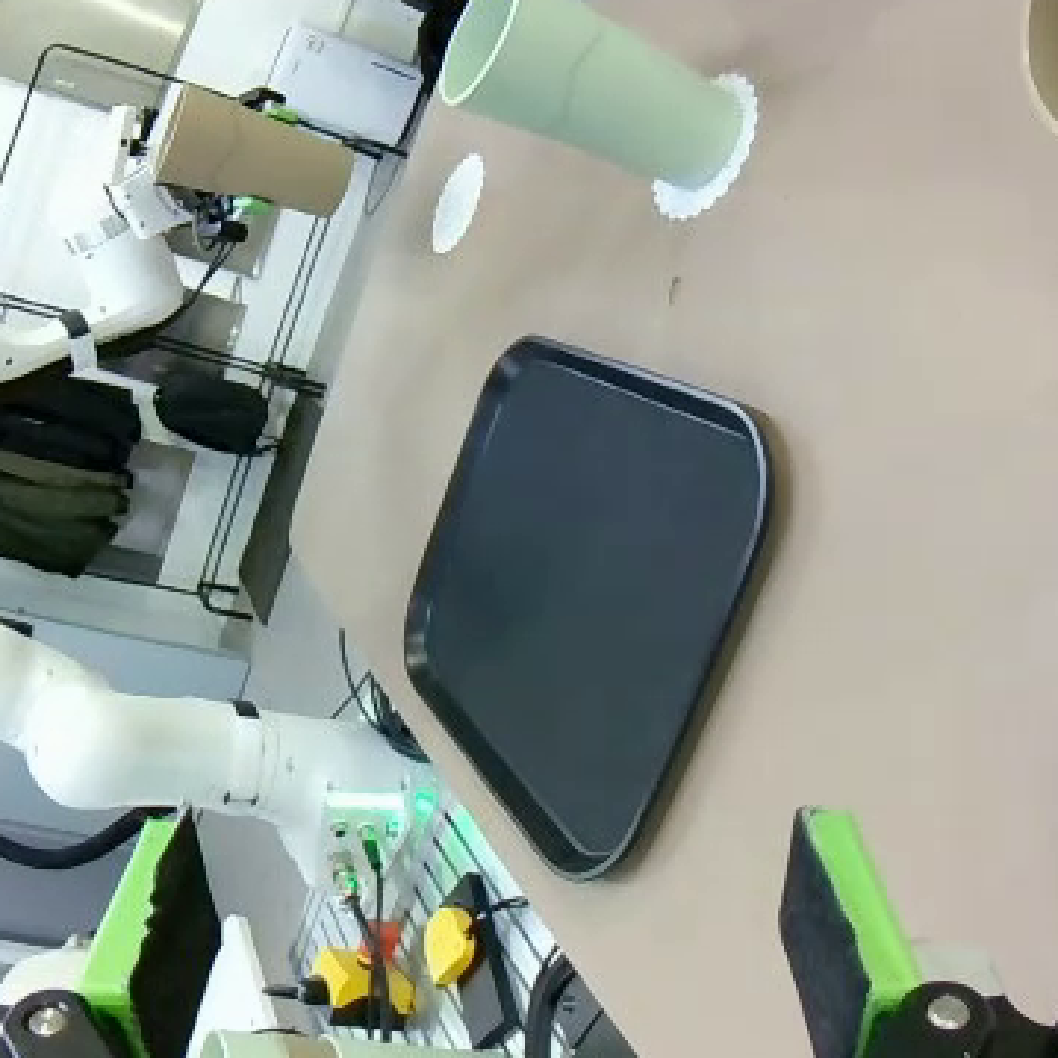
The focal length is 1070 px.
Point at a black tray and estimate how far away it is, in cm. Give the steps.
Position in the image: (590, 564)
Edge pixels: (504, 806), (655, 378)
Apparent size = √((655 - 504)² + (806 - 378)²) = 454 px
Physical size ≈ 26.5 cm
Distance = focal length × physical size / apparent size = 1070 × 26.5 / 454 = 62.5 cm
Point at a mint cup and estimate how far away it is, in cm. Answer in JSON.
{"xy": [537, 63], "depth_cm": 50.9}
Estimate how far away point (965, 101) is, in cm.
41.6
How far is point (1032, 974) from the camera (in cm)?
30.9
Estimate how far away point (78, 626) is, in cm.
420.8
